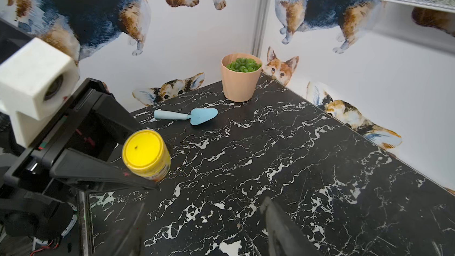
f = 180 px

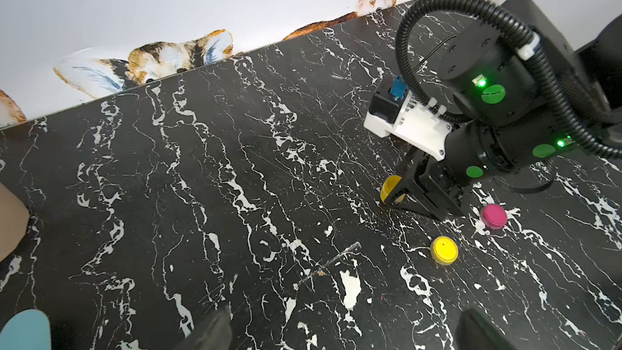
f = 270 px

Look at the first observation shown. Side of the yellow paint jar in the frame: left.
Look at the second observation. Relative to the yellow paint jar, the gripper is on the left.
